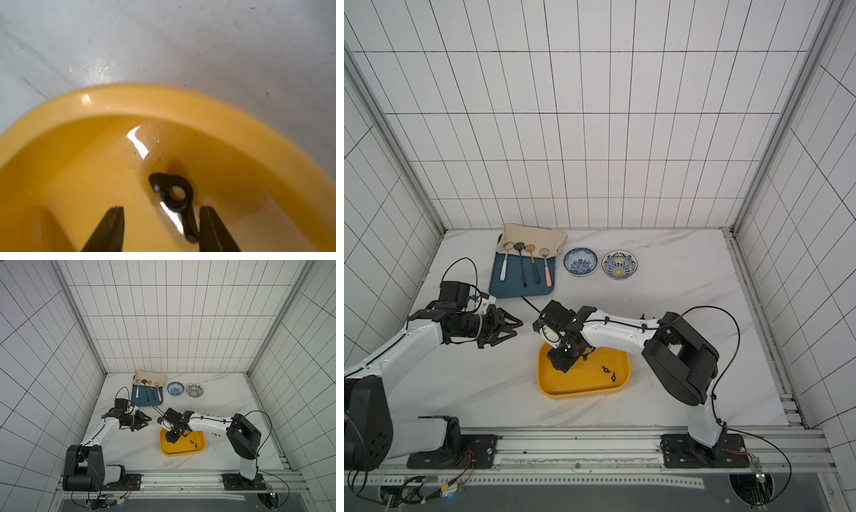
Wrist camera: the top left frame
Distance from the end of the fingers to the wing nut at pixel (174, 197), please. I need it in centimeters. 1.5
